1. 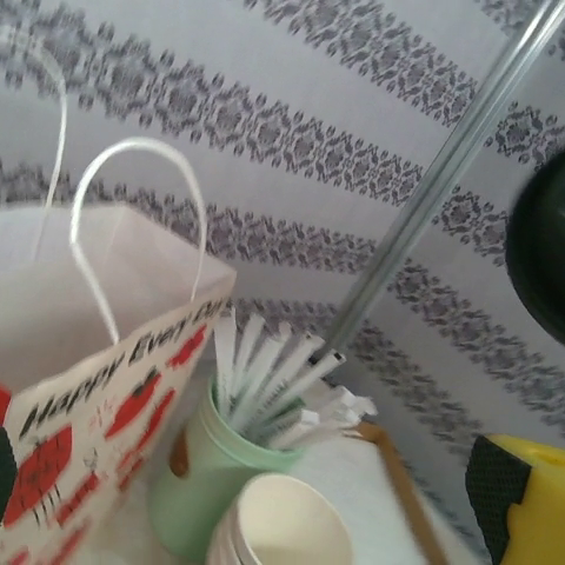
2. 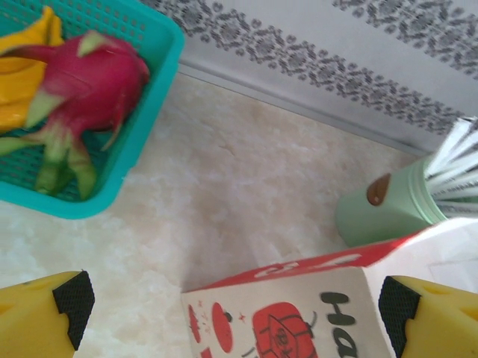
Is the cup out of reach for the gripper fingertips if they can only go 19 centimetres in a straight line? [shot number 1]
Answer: yep
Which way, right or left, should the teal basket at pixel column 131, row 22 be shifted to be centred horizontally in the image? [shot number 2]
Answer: right
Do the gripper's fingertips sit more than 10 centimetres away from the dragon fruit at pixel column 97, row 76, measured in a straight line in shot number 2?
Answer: yep
